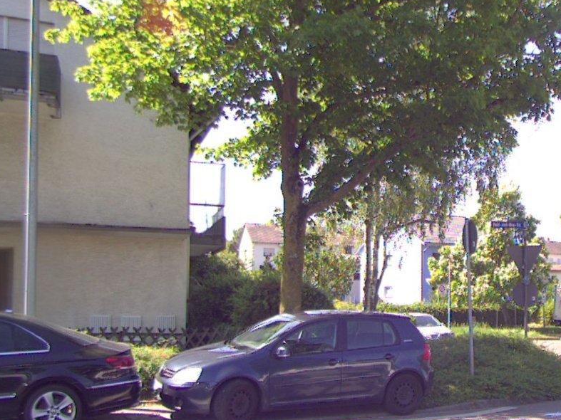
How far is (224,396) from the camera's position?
360 inches

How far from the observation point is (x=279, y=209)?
43.5ft

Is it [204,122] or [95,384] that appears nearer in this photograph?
[95,384]

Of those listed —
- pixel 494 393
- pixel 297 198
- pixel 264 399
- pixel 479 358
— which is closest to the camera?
pixel 264 399

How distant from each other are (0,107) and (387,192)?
9739 millimetres

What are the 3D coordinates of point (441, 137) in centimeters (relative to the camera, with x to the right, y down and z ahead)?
(260, -114, 1121)

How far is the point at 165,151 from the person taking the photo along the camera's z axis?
62.9 feet

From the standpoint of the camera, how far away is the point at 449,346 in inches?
510

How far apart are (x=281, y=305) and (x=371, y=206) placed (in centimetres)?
627

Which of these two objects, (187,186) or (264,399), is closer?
(264,399)

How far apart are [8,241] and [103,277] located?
227 cm

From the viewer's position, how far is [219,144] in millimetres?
15977

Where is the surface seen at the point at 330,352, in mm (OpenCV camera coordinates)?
(709, 1945, 9831)

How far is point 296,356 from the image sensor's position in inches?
379

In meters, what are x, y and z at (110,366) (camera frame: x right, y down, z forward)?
(-2.09, 1.89, 9.01)

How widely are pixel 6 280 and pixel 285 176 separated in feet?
27.6

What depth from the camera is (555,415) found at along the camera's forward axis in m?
8.92

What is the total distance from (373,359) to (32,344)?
14.6ft

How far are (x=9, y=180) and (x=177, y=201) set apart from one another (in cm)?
391

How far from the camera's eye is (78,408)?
29.1 feet

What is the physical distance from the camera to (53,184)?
18.5 meters

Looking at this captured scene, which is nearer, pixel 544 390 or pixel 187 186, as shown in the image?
pixel 544 390

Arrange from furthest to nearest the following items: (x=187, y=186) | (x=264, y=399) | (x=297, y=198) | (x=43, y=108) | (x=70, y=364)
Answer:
(x=187, y=186) → (x=43, y=108) → (x=297, y=198) → (x=264, y=399) → (x=70, y=364)
